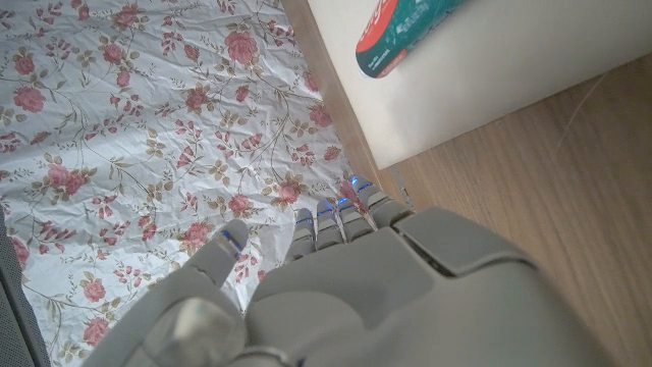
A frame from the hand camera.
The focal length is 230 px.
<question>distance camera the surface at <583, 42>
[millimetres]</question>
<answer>Looking through the camera, the surface at <583, 42> is about 92 mm away.</answer>
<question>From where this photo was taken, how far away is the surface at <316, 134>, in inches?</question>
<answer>Measured from the camera, the surface at <316, 134> is 24 in away.</answer>
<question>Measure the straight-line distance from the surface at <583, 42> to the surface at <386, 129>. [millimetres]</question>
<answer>Straight-line distance, the surface at <583, 42> to the surface at <386, 129>: 198 mm.</answer>
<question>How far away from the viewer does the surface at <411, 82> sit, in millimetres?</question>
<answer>The depth of the surface at <411, 82> is 206 mm.</answer>
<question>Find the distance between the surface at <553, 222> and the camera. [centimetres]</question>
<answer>From where the picture was taken, the surface at <553, 222> is about 14 cm away.</answer>
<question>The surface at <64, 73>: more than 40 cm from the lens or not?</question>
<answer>Yes.</answer>
